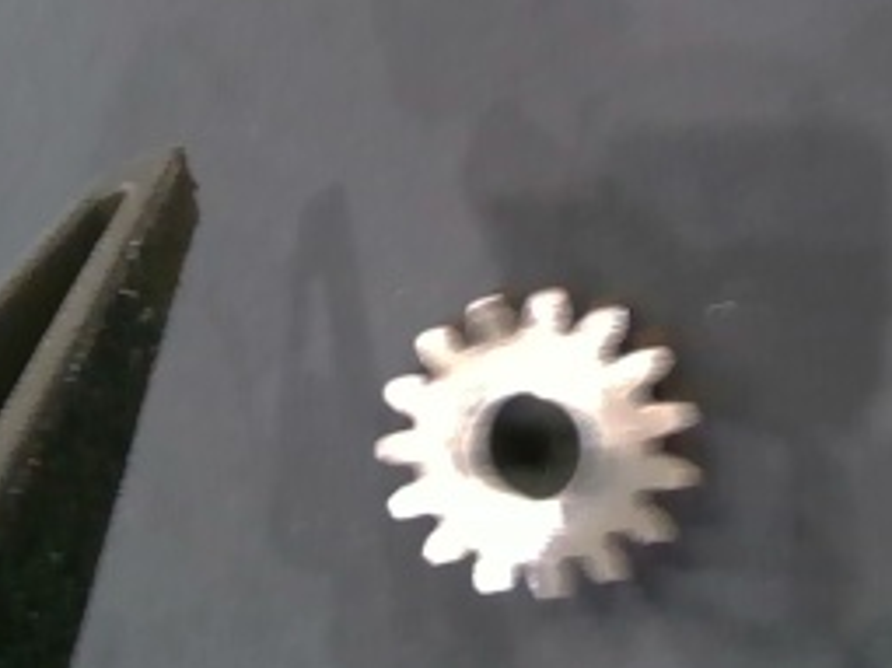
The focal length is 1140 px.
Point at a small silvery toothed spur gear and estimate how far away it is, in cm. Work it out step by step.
Position in the image: (533, 456)
Endpoints: (538, 295), (538, 596)
Apparent size = 596 - 295 = 301 px
Physical size: about 4.1 cm
Depth = focal length * physical size / apparent size = 1140 * 4.1 / 301 = 15.5 cm
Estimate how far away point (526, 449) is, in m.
0.162
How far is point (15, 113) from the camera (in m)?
0.187
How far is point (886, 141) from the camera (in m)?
0.172
